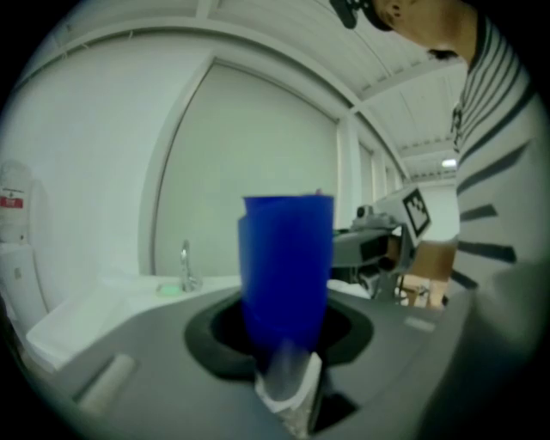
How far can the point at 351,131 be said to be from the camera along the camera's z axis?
1218 mm

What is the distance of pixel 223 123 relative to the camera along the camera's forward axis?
74.4cm

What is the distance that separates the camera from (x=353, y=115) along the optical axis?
1.27m

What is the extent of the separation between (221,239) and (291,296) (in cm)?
79.2

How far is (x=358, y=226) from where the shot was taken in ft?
0.59

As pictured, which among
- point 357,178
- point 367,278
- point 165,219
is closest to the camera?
point 367,278

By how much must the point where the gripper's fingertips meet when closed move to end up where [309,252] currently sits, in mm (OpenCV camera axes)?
(8, -39, -53)

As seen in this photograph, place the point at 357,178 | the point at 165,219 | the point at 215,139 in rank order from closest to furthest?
the point at 165,219 < the point at 215,139 < the point at 357,178

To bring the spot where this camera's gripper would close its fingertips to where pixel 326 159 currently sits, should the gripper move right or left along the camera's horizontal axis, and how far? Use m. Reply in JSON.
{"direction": "right", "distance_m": 0.521}

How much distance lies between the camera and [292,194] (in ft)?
3.37

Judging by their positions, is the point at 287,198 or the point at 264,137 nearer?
the point at 287,198

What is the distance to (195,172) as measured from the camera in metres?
0.68

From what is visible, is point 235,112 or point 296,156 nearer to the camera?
point 235,112

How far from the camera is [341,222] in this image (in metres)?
1.26

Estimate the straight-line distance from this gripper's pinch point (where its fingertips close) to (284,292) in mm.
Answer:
57

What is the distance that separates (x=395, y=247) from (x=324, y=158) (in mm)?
1343

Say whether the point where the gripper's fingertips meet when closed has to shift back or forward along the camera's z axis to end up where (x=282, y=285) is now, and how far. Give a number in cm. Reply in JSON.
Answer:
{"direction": "back", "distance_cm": 5.4}

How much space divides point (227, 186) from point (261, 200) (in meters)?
0.81

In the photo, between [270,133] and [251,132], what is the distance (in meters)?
0.16

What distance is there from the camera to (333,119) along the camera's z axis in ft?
4.33

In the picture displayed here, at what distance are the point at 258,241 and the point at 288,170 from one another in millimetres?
1041

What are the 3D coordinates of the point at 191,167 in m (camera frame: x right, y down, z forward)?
(-0.507, -0.324, 0.670)

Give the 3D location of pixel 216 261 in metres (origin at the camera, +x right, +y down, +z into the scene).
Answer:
(-0.365, 0.257, 0.752)

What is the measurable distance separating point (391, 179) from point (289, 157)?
8.103 ft

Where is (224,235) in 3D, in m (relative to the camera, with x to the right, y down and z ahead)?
(-0.317, 0.095, 0.777)

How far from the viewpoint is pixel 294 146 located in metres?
1.04

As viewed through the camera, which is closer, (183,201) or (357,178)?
(183,201)
